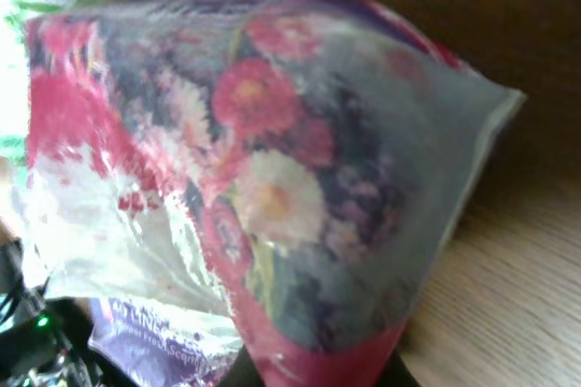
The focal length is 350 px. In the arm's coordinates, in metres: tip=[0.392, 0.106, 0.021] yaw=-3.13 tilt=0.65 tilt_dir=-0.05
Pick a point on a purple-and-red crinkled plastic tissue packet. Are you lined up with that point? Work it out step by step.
Purple-and-red crinkled plastic tissue packet: pixel (265, 130)
Spot straight below the gripper: (366, 270)
Gap right in the image ≈ 0.004 m
Gap up in the image ≈ 0.056 m
Image right, in the arm's axes = (cos(yaw), sin(yaw)) = (cos(-3.13), sin(-3.13)) = (-1.000, -0.012)
Image up, in the arm's axes = (-sin(yaw), cos(yaw)) = (0.012, -1.000)
Move = gap right × image right + gap up × image up = 0.004 × (-1.000, -0.012) + 0.056 × (0.012, -1.000) = (-0.003, -0.056) m
Target = tip + move = (0.392, 0.106) + (-0.003, -0.056) = (0.389, 0.050) m
Length of the move = √((-0.003)² + (-0.056)²) = 0.056 m
Lined up (within 0.02 m)? 0.056 ≥ 0.02, so no
